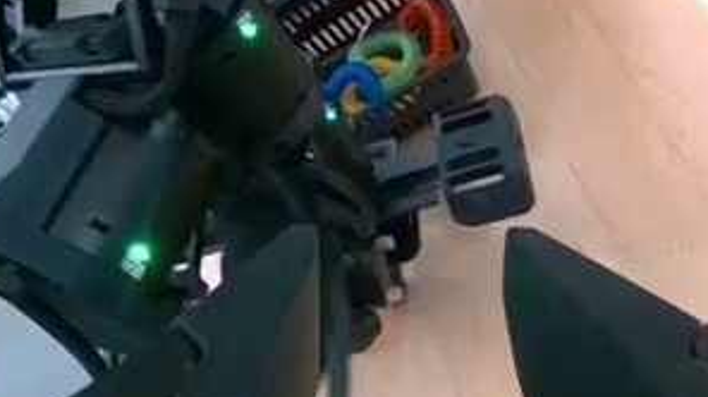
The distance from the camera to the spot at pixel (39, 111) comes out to 219 mm.
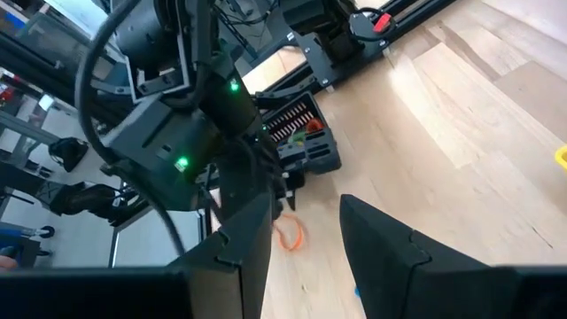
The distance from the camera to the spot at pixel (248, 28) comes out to 2307 mm.
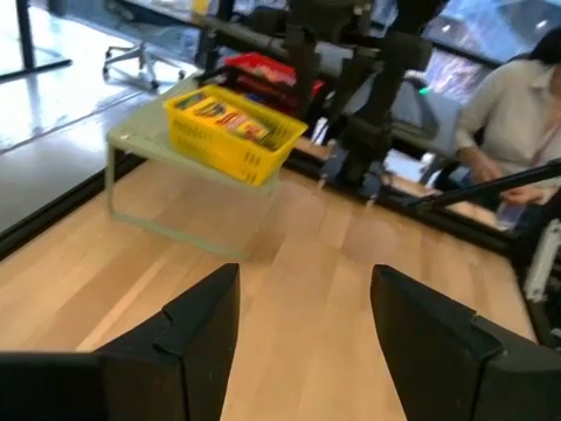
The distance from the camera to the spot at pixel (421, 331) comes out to 78 mm.
